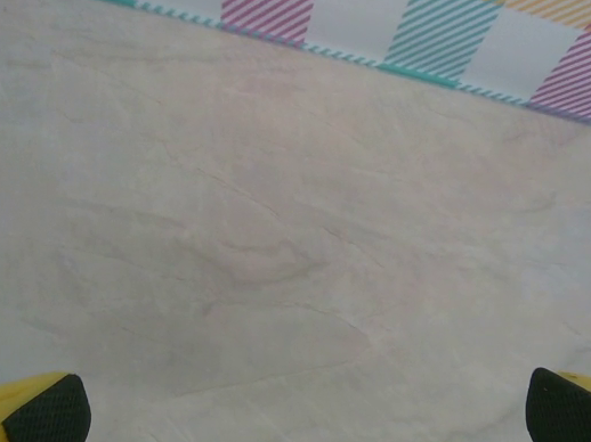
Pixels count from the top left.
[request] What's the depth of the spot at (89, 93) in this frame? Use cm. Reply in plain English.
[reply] The spot at (89, 93) has a depth from the camera of 35.1 cm.
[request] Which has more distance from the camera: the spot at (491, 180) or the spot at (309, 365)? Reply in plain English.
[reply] Depth comparison of the spot at (309, 365) and the spot at (491, 180): the farther is the spot at (491, 180).
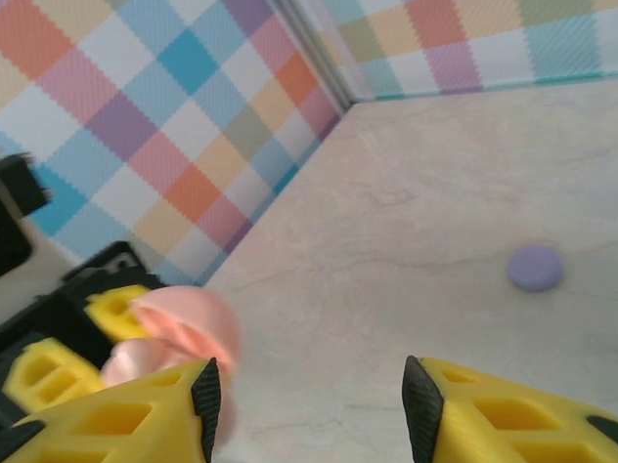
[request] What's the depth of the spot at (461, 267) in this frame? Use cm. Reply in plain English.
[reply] The spot at (461, 267) has a depth from the camera of 45.4 cm.
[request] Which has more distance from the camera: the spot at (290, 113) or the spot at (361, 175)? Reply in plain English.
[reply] Depth comparison of the spot at (361, 175) and the spot at (290, 113): the farther is the spot at (290, 113).
